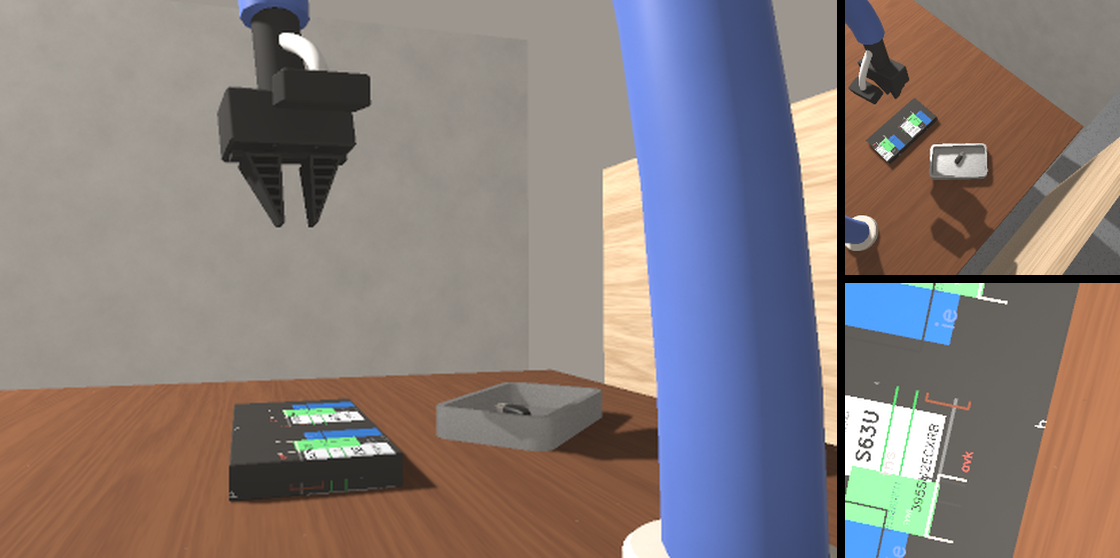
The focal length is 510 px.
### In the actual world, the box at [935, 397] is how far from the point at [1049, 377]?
5.1 centimetres

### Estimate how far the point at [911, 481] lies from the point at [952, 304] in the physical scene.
8.3 centimetres

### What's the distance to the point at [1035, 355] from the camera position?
23.9 centimetres

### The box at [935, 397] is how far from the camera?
23.5 centimetres

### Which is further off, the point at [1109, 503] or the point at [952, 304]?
The point at [1109, 503]

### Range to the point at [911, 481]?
23.8 centimetres

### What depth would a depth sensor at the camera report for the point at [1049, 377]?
24.1 centimetres

